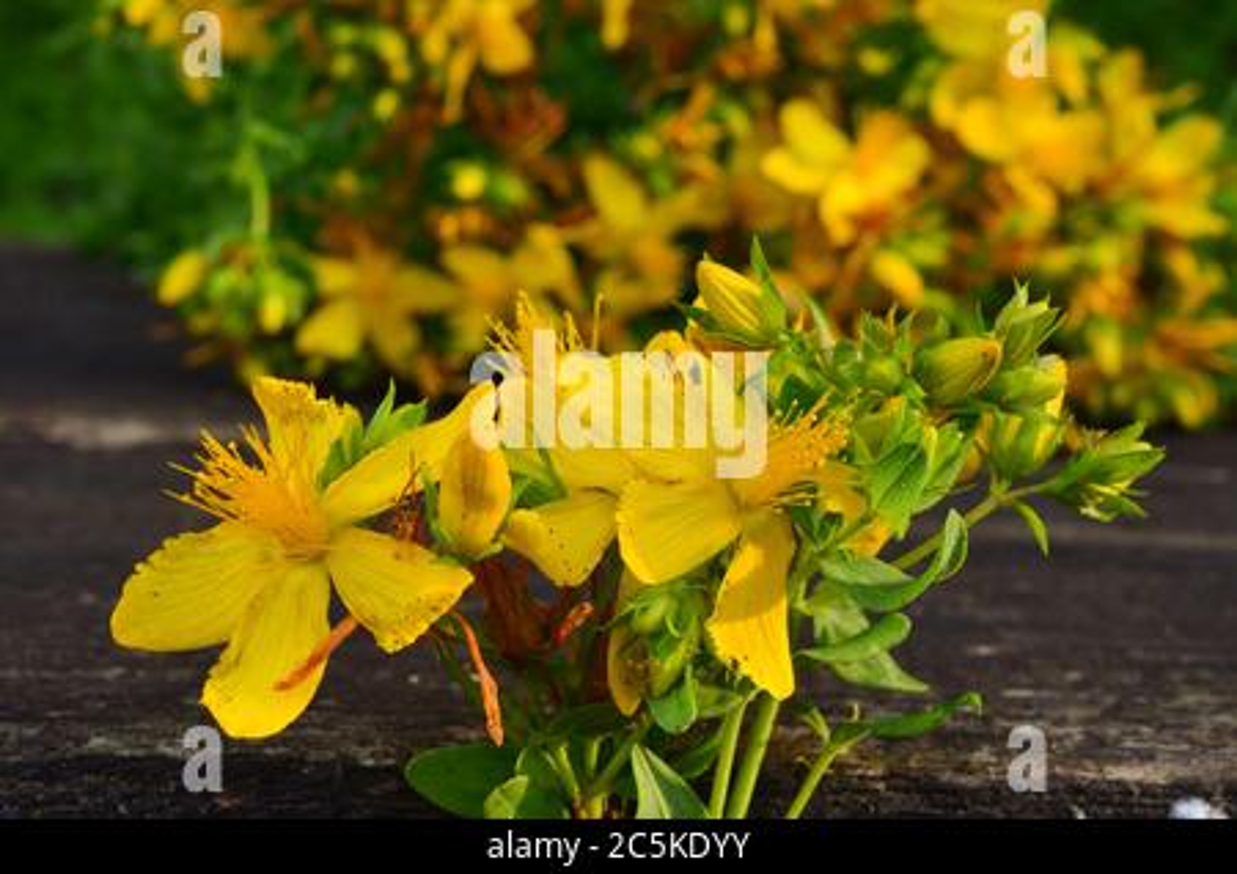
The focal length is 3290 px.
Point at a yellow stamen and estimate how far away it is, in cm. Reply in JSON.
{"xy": [259, 493], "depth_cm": 23.4}
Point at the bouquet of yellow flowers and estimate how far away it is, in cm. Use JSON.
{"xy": [633, 537], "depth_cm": 22.6}
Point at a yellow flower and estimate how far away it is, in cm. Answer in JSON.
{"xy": [287, 562], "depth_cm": 23.5}
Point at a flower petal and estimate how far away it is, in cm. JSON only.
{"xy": [757, 606], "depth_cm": 22.8}
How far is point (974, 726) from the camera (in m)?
0.285
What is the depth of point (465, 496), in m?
0.226
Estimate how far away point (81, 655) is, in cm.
30.2
